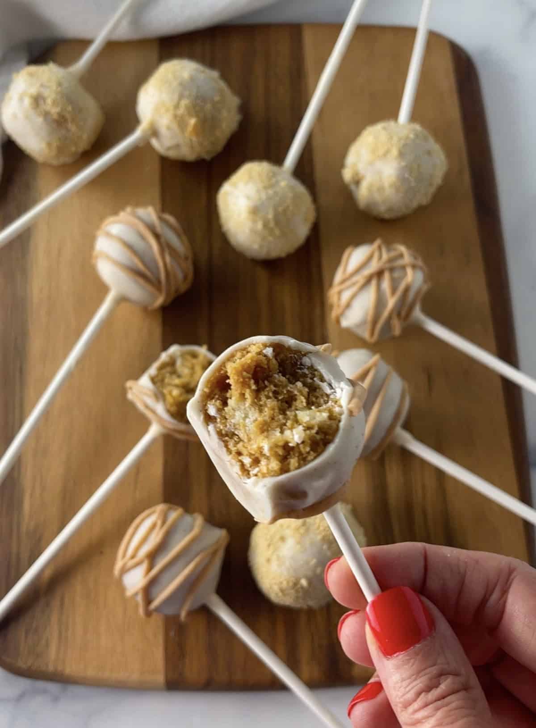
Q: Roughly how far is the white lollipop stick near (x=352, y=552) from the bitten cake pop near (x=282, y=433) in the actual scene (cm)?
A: 4.0
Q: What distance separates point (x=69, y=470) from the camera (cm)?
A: 35.0
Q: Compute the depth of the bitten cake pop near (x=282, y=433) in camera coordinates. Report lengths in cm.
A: 21.4
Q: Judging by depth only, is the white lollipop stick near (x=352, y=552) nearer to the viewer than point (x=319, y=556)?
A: Yes.
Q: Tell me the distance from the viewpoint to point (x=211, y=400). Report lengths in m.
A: 0.218
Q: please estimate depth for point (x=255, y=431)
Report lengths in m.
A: 0.214
